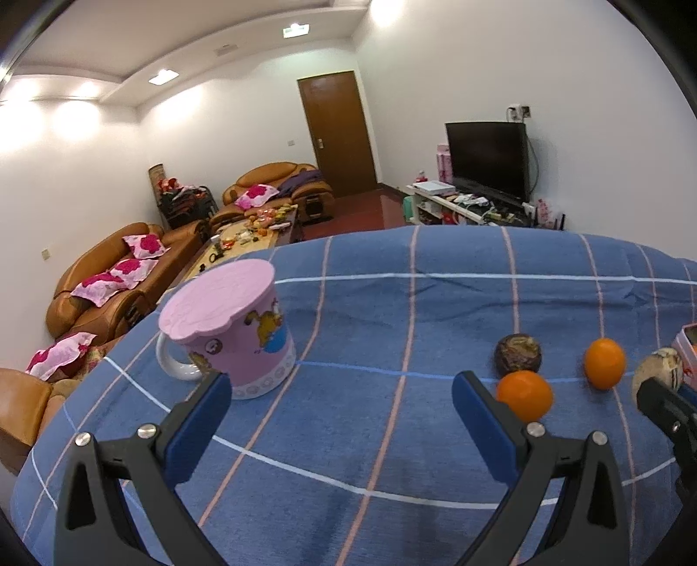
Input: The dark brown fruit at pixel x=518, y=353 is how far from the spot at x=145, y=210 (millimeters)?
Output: 4410mm
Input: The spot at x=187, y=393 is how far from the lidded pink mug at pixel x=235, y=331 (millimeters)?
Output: 112mm
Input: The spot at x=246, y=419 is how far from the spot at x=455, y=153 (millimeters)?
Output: 2010mm
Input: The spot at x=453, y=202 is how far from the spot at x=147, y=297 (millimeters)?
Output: 2309mm
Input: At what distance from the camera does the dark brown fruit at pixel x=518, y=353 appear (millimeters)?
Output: 152mm
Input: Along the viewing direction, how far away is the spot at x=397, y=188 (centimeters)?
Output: 342.1cm
